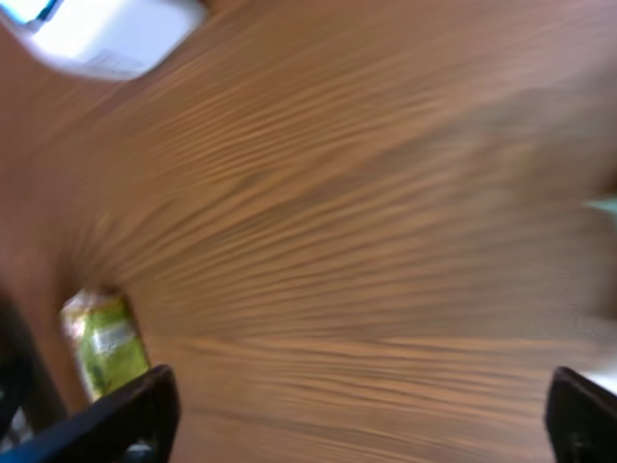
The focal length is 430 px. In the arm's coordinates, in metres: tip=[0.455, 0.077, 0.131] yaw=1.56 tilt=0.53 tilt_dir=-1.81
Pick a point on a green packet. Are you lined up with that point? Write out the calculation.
Green packet: at (97, 322)
Where the gripper would land: (500, 229)
Error right in the picture ≈ -0.345 m
Error up in the picture ≈ -0.137 m
Picture right, in the arm's axes = (cos(yaw), sin(yaw)) = (cos(1.56), sin(1.56)) = (0.011, 1.000)
Picture up, in the arm's axes = (-sin(yaw), cos(yaw)) = (-1.000, 0.011)
Move = error right × picture right + error up × picture up = -0.345 × (0.011, 1.000) + (-0.137) × (-1.000, 0.011) = (0.133, -0.347) m
Goal = tip + move = (0.455, 0.077) + (0.133, -0.347) = (0.588, -0.270) m
Length of the move = √(0.133² + (-0.347)²) = 0.372 m
Lined up (within 0.02 m)? 0.372 ≥ 0.02, so no
